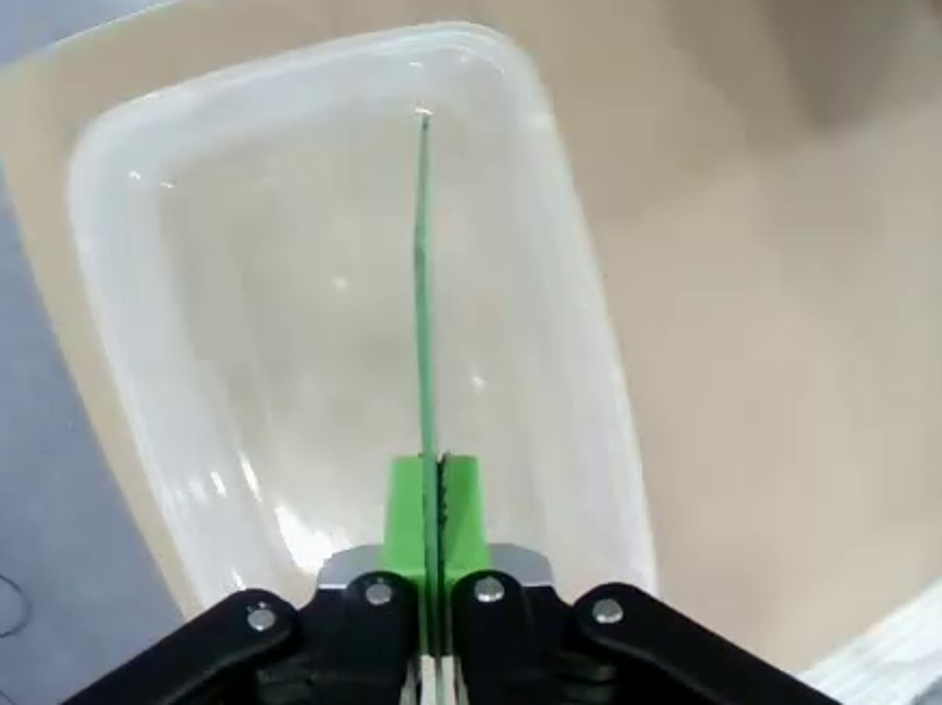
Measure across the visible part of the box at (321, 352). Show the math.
Actual size ≈ 21.5 cm
Opposite edges: (118, 395), (603, 293)
Size in pixels = √((603 − 118)² + (395 − 293)²) = 496 px
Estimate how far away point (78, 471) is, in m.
1.22
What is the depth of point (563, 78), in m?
0.43
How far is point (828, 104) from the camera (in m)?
0.47
